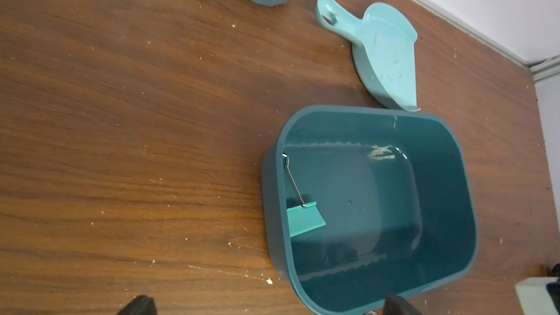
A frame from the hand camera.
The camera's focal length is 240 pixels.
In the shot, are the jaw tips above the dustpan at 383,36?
no
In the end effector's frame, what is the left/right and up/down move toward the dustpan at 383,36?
176 mm right; 73 mm up
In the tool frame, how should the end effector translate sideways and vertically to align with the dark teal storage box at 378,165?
147 mm right; 66 mm down
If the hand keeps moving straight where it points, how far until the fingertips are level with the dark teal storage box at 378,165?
approx. 218 mm
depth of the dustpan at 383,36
approx. 366 mm
